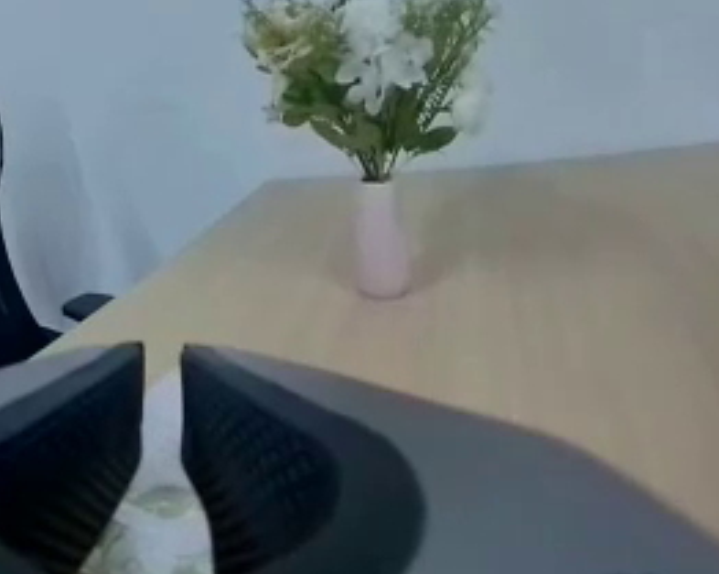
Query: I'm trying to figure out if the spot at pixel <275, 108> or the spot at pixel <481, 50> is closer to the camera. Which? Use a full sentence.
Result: Of the spot at pixel <481, 50> and the spot at pixel <275, 108>, the one nearer the lens is the spot at pixel <275, 108>.
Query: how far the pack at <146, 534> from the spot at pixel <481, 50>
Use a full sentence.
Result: The actual distance between the pack at <146, 534> and the spot at pixel <481, 50> is close to 83.5 cm.
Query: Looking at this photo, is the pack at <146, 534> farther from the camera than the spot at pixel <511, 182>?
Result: no
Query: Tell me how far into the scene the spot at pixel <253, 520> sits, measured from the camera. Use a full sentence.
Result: Along the camera's viewing axis, the spot at pixel <253, 520> is 8.9 cm out.
